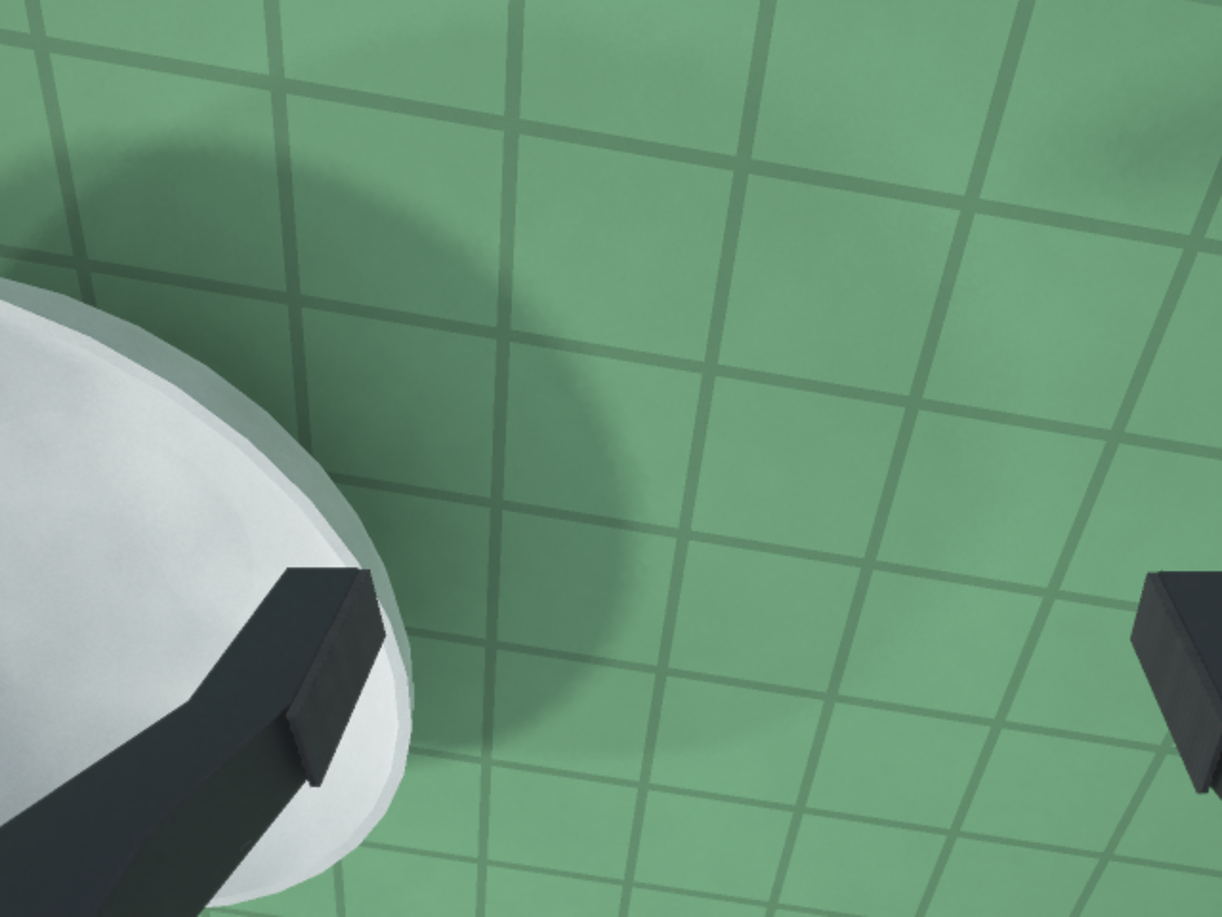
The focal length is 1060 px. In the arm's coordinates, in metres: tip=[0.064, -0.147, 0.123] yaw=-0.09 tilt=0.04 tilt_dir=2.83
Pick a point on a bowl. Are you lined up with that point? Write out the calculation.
Bowl: pixel (117, 566)
Spot straight below the gripper: (779, 266)
Gap right in the image: about -0.167 m
Gap up in the image: about -0.082 m
Image right, in the arm's axes = (cos(yaw), sin(yaw)) = (cos(-0.09), sin(-0.09)) = (0.996, -0.090)
Image up, in the arm's axes = (-sin(yaw), cos(yaw)) = (0.090, 0.996)
Move = gap right * image right + gap up * image up = -0.167 * (0.996, -0.090) + (-0.082) * (0.090, 0.996) = (-0.174, -0.067) m
Target = tip + move = (0.064, -0.147) + (-0.174, -0.067) = (-0.110, -0.214) m
Length of the move = sqrt((-0.174)^2 + (-0.067)^2) = 0.186 m
Lined up (within 0.02 m)? 0.186 >= 0.02, so no
